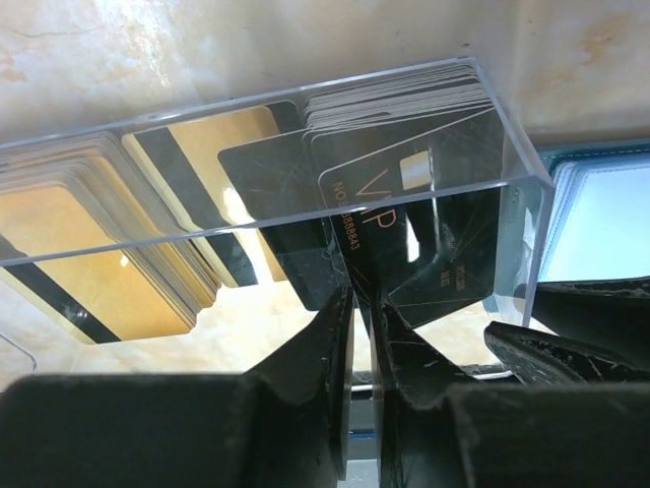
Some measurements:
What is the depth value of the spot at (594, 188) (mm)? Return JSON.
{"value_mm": 154}

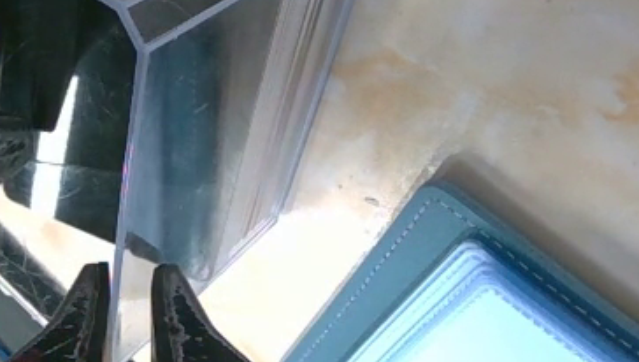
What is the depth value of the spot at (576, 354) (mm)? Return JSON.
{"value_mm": 149}

